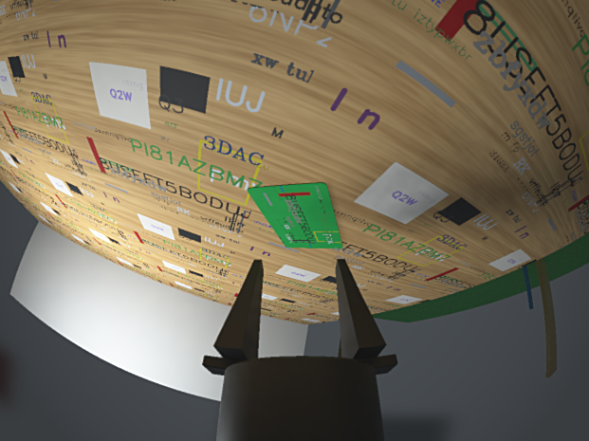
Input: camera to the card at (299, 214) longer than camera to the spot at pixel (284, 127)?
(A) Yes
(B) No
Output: A
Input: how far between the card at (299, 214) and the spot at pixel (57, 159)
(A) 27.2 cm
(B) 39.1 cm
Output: A
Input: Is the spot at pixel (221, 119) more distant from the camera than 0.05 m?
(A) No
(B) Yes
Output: B
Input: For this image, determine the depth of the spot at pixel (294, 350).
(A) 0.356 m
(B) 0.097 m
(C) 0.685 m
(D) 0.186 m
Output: C
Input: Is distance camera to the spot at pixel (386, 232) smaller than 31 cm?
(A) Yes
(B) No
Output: A
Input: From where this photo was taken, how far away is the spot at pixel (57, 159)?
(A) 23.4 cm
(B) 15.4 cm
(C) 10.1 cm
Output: B
